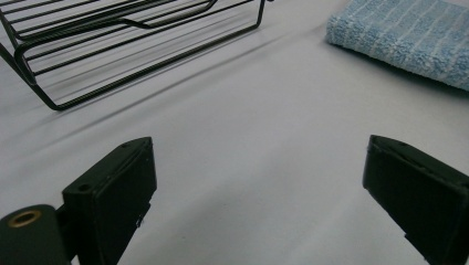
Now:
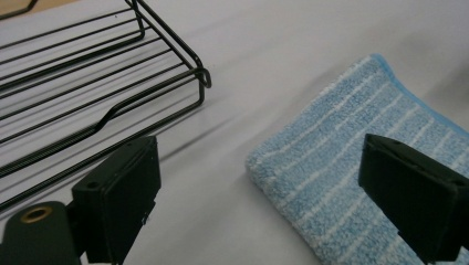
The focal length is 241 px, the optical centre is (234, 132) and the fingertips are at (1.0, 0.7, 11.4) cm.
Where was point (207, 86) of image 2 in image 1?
[270, 0]
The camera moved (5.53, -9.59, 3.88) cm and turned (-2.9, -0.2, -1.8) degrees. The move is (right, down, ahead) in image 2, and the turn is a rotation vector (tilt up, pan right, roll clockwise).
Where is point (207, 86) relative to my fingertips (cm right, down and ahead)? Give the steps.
Same point in image 1: (270, 0)
Lens distortion: small
With the camera's turn undone = (270, 0) rotated by (2.9, 0.2, 1.8) degrees = (276, -15)
Shift in y = -15 - 86 = -101 px
Pixels from centre = -15 - 132 = -147 px
Depth = (focal length × move down - pixels from centre × move ahead) / shift = (241 × (-9.59) - (-147) × 3.88) / (-101) = (-2311.19 - (-570.36)) / (-101) = -1740.83 / (-101) = 17.2 cm
Right of the camera = (x - centre x) × depth / focal length = (207 - 234) × 17.2 / 241 = -1.9 cm
Down from the camera = (y - centre y) × depth / focal length = (86 - 132) × 17.2 / 241 = -3.3 cm
From the fingertips = (right, down, depth) - fingertips = (-1.9, -3.3, 17.2) - (1.0, 0.7, 11.4) = (-2.9, -4.0, 5.8) cm
Is that point where the fingertips would close? no
